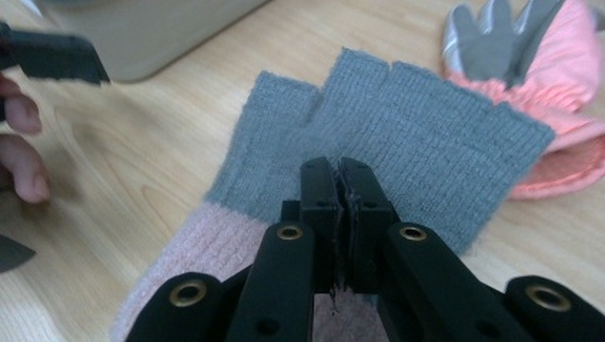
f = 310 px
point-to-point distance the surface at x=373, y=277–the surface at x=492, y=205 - 7.7 cm
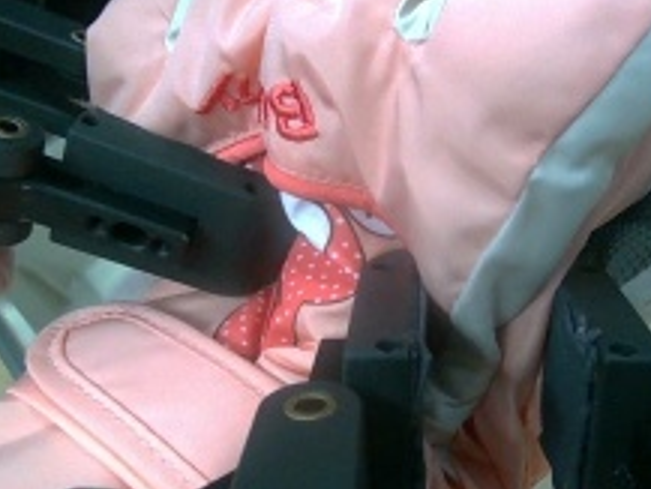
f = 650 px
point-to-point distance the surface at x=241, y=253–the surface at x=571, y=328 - 4.9 cm
